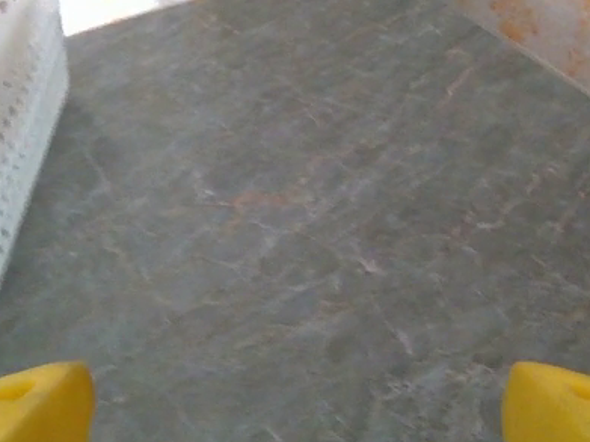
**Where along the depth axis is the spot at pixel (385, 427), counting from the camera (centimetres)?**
21.7 centimetres

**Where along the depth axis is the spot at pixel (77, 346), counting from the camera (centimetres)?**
26.0 centimetres

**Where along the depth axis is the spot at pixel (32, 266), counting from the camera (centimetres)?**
29.8 centimetres

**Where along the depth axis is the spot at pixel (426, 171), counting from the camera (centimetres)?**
30.6 centimetres

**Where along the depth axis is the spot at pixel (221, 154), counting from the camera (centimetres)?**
33.9 centimetres

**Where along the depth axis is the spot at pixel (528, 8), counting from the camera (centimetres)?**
43.9 centimetres

